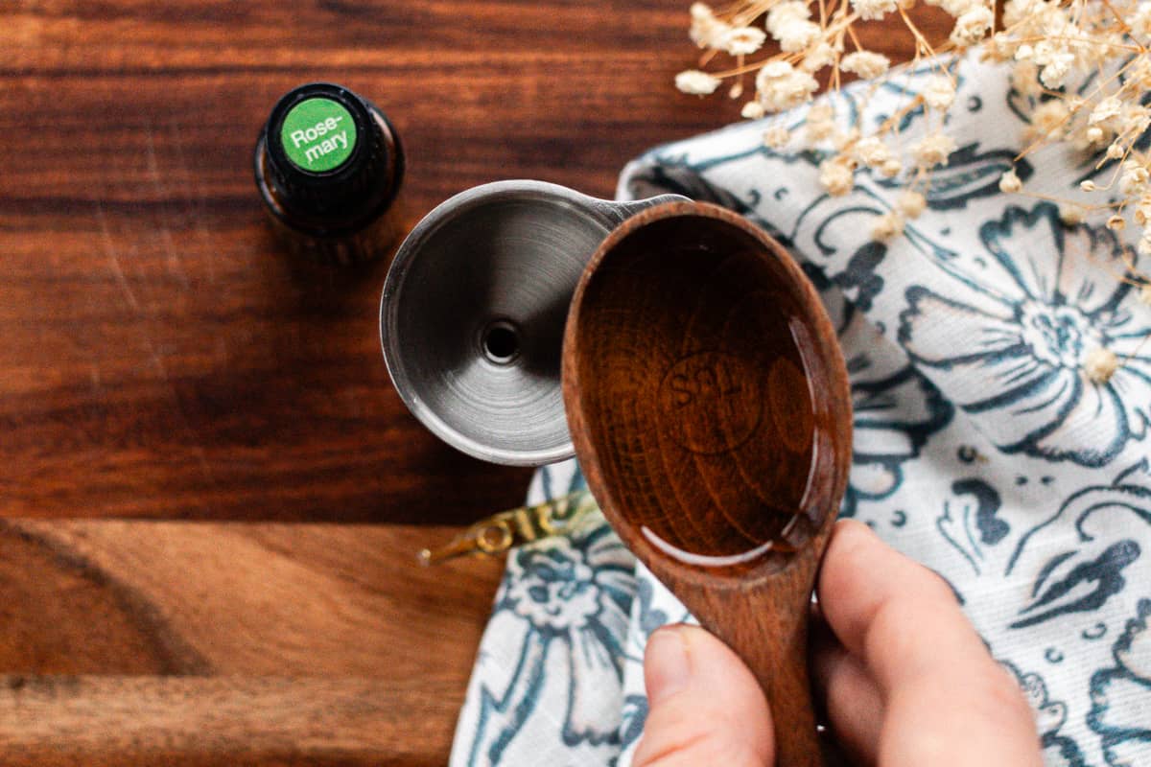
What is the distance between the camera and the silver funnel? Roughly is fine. About 10 inches.
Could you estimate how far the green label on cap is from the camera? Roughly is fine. About 9 inches.
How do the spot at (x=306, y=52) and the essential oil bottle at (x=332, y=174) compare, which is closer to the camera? The essential oil bottle at (x=332, y=174).
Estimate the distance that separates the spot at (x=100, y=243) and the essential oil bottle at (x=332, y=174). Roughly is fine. About 3 inches.
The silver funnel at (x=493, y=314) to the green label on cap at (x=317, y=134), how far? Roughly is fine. About 2 inches.
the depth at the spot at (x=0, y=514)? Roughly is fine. About 11 inches.
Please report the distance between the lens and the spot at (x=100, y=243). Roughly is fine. About 11 inches.
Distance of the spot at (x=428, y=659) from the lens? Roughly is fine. About 11 inches.
